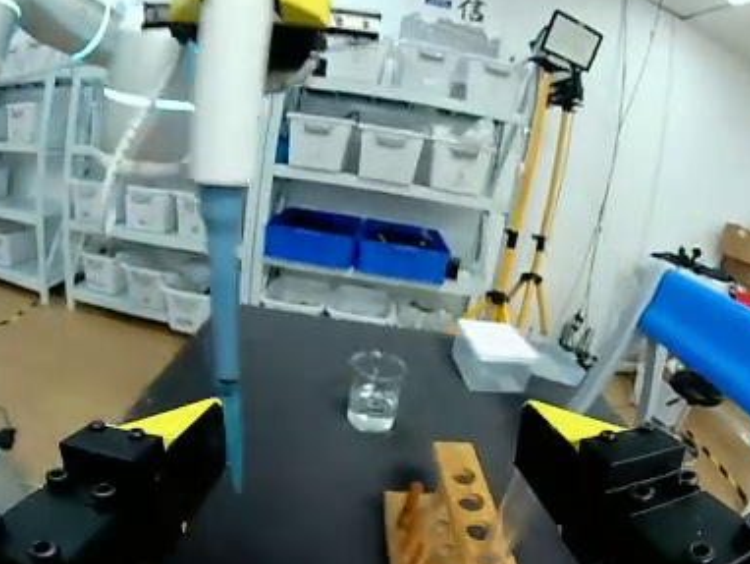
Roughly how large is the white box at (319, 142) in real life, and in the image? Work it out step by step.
Physical size: about 25.0 cm
Edge pixels: (290, 139), (347, 146)
Size in the image = sqrt((347 - 290)^2 + (146 - 139)^2) = 57 px
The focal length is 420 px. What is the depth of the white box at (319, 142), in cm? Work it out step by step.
Distance = focal length * physical size / size in the image = 420 * 25.0 / 57 = 184.2 cm
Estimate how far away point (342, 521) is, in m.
0.328
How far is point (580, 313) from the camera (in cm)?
247.6
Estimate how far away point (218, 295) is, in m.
0.148
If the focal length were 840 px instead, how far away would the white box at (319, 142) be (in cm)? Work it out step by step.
Distance = focal length * physical size / size in the image = 840 * 25.0 / 57 = 368.4 cm
